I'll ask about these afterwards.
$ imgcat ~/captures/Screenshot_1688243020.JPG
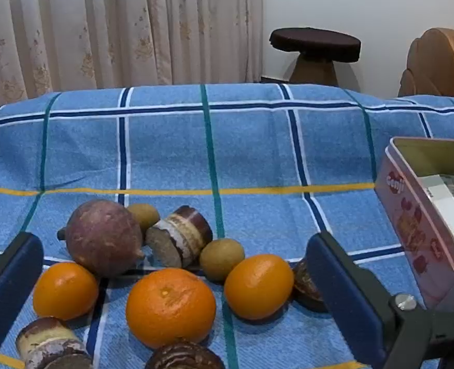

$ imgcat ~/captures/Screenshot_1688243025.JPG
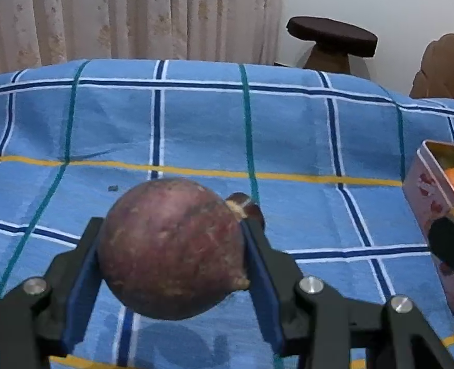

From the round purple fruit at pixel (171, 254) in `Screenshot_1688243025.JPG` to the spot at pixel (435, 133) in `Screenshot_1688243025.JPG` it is 30.8 centimetres.
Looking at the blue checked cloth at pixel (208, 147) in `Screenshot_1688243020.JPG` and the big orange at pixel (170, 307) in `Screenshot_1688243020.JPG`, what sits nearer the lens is the big orange.
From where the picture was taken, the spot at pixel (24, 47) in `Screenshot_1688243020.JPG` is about 77.6 centimetres away.
